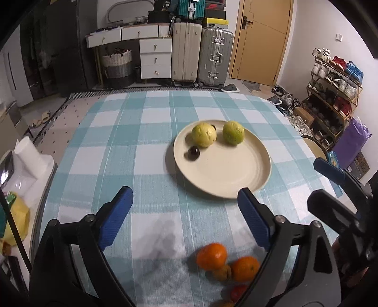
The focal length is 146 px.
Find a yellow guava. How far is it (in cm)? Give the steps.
Pixel: (203, 134)
Edges: (193, 142), (214, 127)
Size in pixels = √((214 - 193)² + (142 - 127)²) = 26 px
Real size ≈ 5.8 cm
Distance = focal length · real size / size in pixels = 146 · 5.8 / 26 = 32.6 cm
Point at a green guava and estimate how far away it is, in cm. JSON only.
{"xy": [233, 133], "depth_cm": 32.6}
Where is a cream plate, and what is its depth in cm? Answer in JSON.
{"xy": [227, 172], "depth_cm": 29.8}
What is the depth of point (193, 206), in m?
0.245
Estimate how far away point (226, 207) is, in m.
0.247
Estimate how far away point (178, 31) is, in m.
1.349
